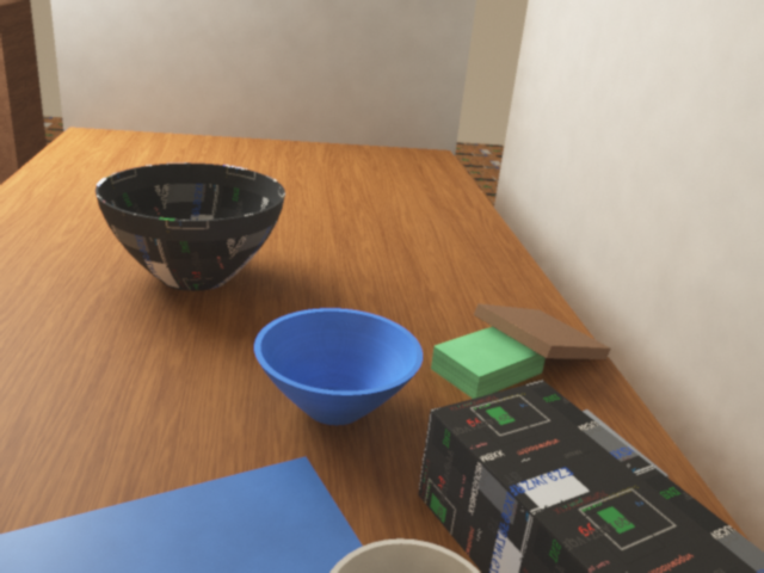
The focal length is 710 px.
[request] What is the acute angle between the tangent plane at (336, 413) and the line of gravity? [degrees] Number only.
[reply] 38
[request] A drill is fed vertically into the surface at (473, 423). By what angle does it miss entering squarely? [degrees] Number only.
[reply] 0
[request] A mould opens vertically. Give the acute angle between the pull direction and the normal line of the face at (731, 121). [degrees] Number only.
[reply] 90
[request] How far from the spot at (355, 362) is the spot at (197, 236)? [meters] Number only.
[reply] 0.206
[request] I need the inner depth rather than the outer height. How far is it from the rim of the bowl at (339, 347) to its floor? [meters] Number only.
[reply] 0.055
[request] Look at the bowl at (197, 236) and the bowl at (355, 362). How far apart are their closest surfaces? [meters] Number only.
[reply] 0.133
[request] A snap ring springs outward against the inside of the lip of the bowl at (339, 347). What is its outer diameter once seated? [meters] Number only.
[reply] 0.128
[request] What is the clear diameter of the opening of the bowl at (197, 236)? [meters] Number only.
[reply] 0.194
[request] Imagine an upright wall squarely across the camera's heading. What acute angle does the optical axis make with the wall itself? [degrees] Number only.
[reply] 65
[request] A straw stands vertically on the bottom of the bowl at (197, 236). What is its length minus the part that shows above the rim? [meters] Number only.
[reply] 0.100
